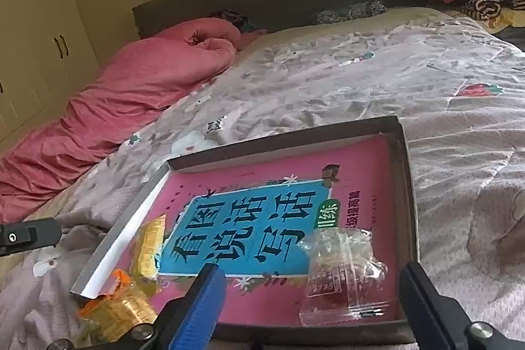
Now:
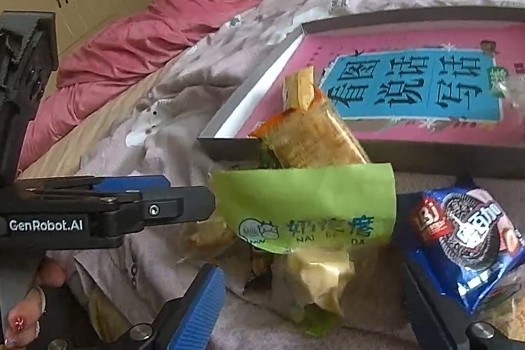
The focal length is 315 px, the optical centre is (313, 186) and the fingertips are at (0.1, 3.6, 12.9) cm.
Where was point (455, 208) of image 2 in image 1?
out of view
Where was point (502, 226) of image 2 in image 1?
out of view
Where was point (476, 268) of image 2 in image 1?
out of view
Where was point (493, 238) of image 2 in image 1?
out of view
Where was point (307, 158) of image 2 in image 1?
[116, 338]
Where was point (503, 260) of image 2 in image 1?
out of view
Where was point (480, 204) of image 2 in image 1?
out of view
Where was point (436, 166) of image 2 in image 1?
[233, 336]
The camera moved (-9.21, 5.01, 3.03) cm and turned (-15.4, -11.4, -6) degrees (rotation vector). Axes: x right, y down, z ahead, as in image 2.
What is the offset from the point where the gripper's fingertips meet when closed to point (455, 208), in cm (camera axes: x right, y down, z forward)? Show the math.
Same point in image 1: out of view, so can't triangulate
Estimated depth ≈ 13.1 cm
Right of the camera ≈ 6.4 cm
Down from the camera ≈ 1.0 cm
Offset = (right, down, depth) − fingertips = (6.4, 1.0, 13.1) − (0.1, 3.6, 12.9) = (6.3, -2.6, 0.2) cm
If I closed now, would that point be between the fingertips? no
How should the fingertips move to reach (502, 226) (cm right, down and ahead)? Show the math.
Same point in image 1: out of view, so can't triangulate
Estimated depth ≈ 12.7 cm
Right of the camera ≈ 8.8 cm
Down from the camera ≈ 1.9 cm
Offset = (right, down, depth) − fingertips = (8.8, 1.9, 12.7) − (0.1, 3.6, 12.9) = (8.7, -1.7, -0.2) cm
If I closed now, would that point be between the fingertips? no
